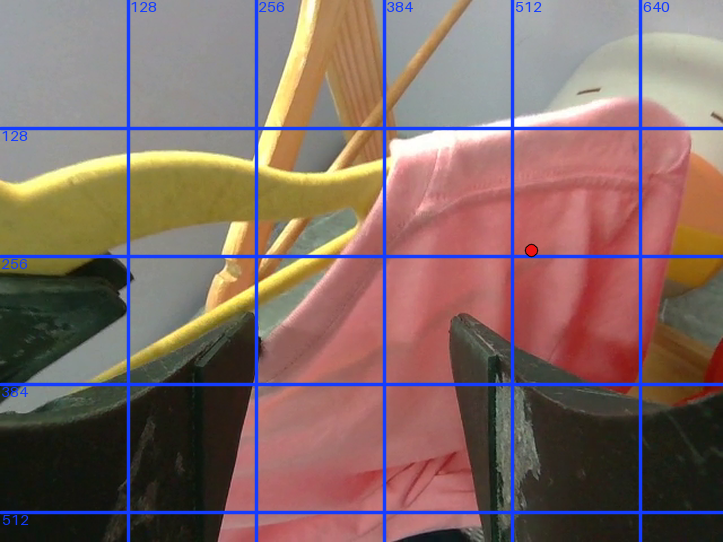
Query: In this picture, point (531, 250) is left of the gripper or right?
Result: Right.
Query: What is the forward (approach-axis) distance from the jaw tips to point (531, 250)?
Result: 1.6 inches.
